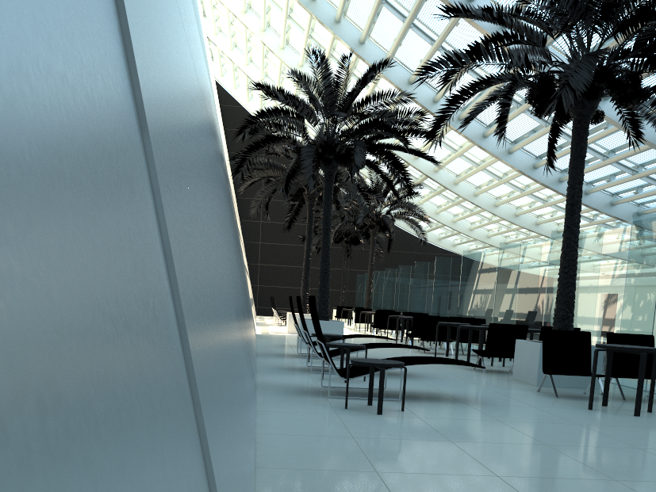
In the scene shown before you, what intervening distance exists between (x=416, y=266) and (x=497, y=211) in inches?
250

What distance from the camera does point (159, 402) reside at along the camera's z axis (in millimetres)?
1296

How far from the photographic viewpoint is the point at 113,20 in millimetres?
1769

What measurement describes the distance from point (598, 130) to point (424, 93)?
565 centimetres

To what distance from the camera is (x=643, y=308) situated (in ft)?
34.5

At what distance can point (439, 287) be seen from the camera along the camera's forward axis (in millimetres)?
21795

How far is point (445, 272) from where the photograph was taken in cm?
2185

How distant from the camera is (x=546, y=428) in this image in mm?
6507

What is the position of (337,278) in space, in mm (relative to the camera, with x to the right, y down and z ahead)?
(554, 1931, 41170)

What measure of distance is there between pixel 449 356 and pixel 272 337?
5.78 m

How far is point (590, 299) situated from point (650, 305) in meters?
2.07

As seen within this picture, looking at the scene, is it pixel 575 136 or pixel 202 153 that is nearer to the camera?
pixel 202 153

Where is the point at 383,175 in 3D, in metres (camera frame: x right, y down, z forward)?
(1.35, -1.67, 17.67)

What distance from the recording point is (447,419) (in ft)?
21.9

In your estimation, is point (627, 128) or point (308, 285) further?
point (308, 285)

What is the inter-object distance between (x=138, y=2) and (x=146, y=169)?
0.72 m

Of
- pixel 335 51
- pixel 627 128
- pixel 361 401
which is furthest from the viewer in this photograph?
pixel 335 51

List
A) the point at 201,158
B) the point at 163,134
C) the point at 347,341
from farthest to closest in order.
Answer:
the point at 347,341, the point at 201,158, the point at 163,134

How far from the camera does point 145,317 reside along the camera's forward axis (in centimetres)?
134

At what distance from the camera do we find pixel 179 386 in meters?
1.63

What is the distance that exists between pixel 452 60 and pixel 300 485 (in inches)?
331

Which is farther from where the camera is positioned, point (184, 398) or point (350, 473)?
point (350, 473)

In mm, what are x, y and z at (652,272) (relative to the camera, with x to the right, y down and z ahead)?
(4841, 419, 10561)
